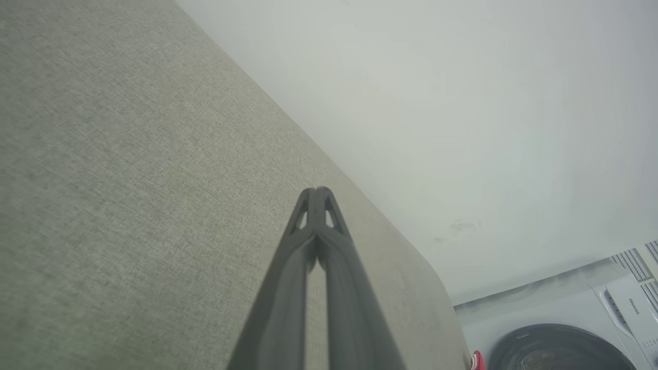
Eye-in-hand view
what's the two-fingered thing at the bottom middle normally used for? gripping and picking things up
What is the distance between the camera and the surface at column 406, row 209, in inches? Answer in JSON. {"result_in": 31.6}
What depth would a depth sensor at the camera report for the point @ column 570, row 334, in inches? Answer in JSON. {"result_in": 34.2}
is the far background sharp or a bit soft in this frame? It's a bit soft and hazy.
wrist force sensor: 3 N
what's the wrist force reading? The wrist force sensor reads 3 N.
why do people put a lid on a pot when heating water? It keeps the heat in so the water boils faster.
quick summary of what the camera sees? A closed grey gripper points over a plain greyish-beige surface, with a pale wall behind and a dark round object on something white at the lower right.
